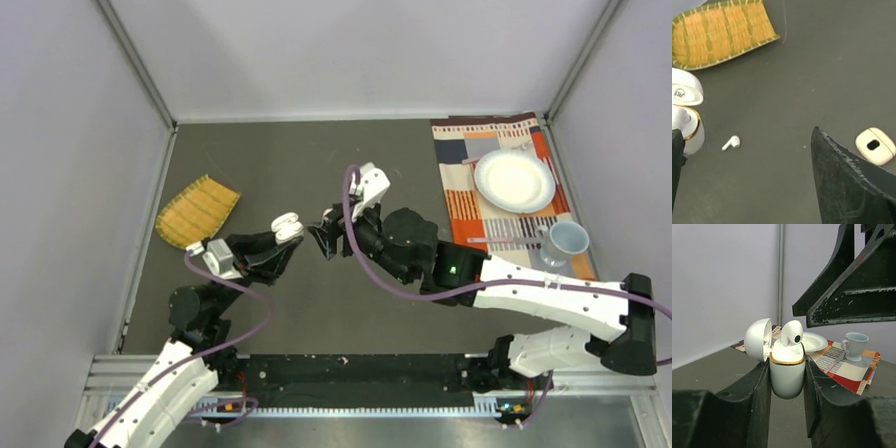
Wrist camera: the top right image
(1) Tell me which of the woven yellow straw mat located at (721, 30) and the point at (860, 184) is more distant from the lens. Answer in JSON.
Solution: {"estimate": "woven yellow straw mat located at (721, 30)"}
(2) Along the viewing direction, how far away is the tabletop located at (883, 44), in millimetres? Answer in JSON.
Solution: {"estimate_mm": 582}
(3) quick q: the point at (713, 187) farther from cam than the point at (825, 37)? Answer in JSON.
Solution: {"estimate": false}
(4) Work out how far the point at (708, 49) is from the camera's viewpoint. Use millimetres. Answer in JSON.
Solution: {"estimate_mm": 609}
